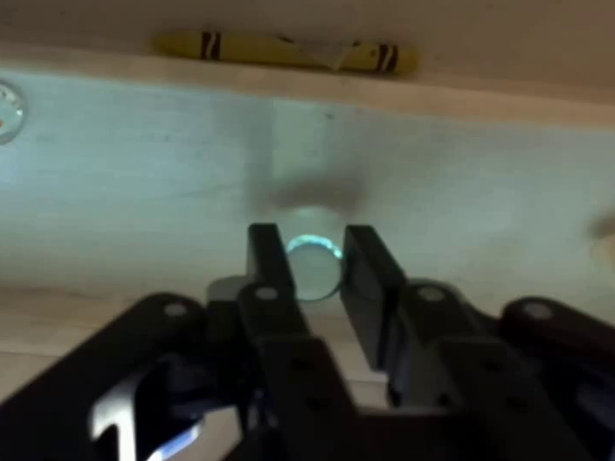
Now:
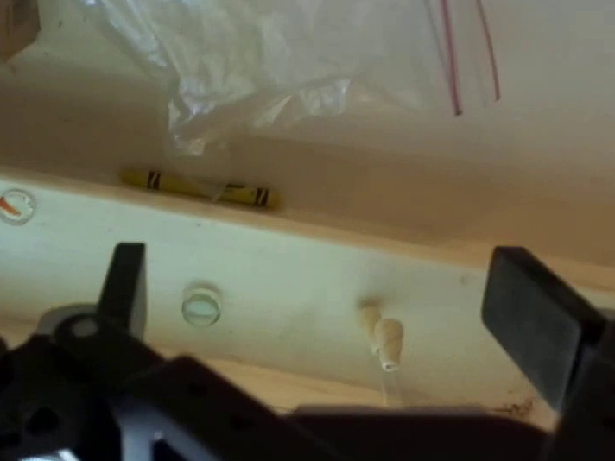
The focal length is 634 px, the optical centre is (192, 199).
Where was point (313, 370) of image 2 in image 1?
hidden
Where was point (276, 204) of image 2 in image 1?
[411, 67]
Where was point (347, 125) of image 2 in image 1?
out of view
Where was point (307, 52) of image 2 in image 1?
out of view
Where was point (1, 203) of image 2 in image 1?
out of view
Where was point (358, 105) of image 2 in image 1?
out of view
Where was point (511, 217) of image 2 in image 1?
out of view
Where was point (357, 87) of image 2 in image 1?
out of view
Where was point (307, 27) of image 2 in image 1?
out of view
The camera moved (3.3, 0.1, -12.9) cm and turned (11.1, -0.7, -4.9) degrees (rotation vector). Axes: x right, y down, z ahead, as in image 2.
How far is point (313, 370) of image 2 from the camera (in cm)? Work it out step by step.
In image 1: hidden, so can't triangulate
Depth by eye: about 32.4 cm
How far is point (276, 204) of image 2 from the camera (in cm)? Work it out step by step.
In image 1: (411, 67)
Lens distortion: small
Corrected for the turn = (411, 67) rotated by (-11.1, 0.7, 4.9) degrees = (421, 210)
Shift in x = 421 - 276 = 145 px
Pixels from centre = 421 - 192 = 229 px
Depth = (focal length * move right - pixels from centre * move ahead) / shift = (634 * 3.3 - 229 * (-12.9)) / 145 = (2092.2 - (-2954.1)) / 145 = 5046.3 / 145 = 34.8 cm
